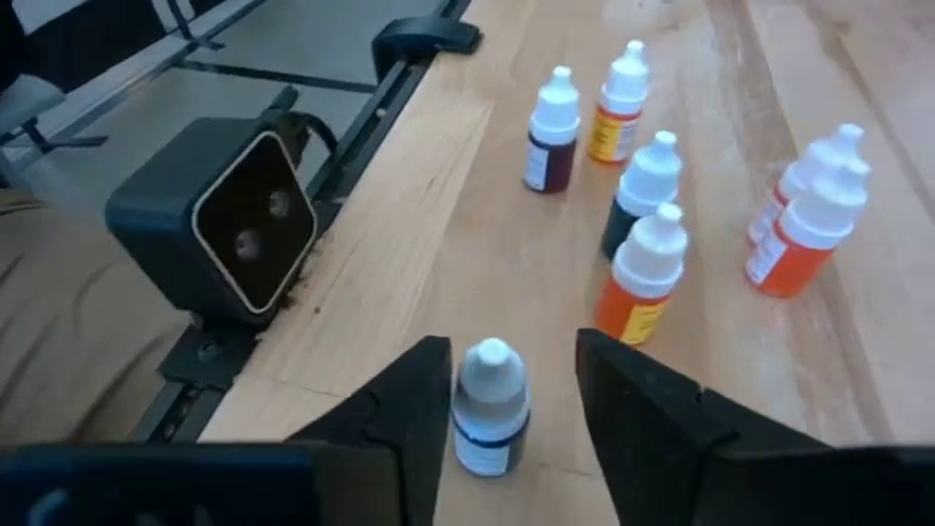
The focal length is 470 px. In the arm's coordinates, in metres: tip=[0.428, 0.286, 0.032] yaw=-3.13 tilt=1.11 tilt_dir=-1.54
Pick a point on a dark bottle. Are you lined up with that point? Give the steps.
Dark bottle: pixel (487, 406)
Where the gripper would land if lowered straight down: (513, 409)
Gap right in the image ≈ -0.007 m
Gap up in the image ≈ -0.016 m
Image right, in the arm's axes = (cos(yaw), sin(yaw)) = (cos(-3.13), sin(-3.13)) = (-1.000, -0.012)
Image up, in the arm's axes = (-sin(yaw), cos(yaw)) = (0.012, -1.000)
Move = gap right * image right + gap up * image up = -0.007 * (-1.000, -0.012) + (-0.016) * (0.012, -1.000) = (0.007, 0.016) m
Target = tip + move = (0.428, 0.286) + (0.007, 0.016) = (0.435, 0.302) m
Length of the move = sqrt(0.007^2 + 0.016^2) = 0.017 m
Lined up (within 0.02 m)? 0.017 < 0.02, so yes
